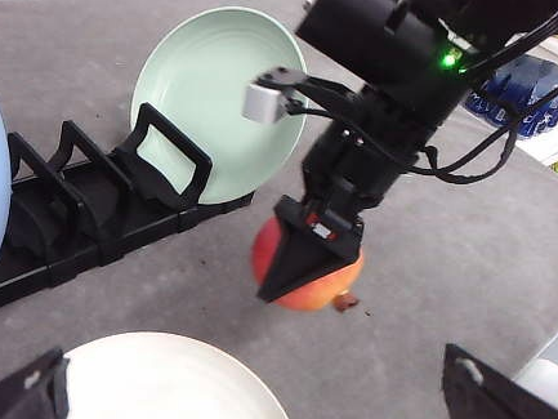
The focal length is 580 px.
- further back: the green plate near column 215, row 94 or the spot at pixel column 298, row 418: The green plate near column 215, row 94
- the spot at pixel column 544, row 386 vs the spot at pixel column 93, row 19 nearer: The spot at pixel column 544, row 386
- distance camera to the spot at pixel column 509, row 214: 797 millimetres
- the spot at pixel column 21, row 124 depth from viewpoint: 621 millimetres
- camera-to-spot at pixel column 418, row 395 distance: 519 millimetres
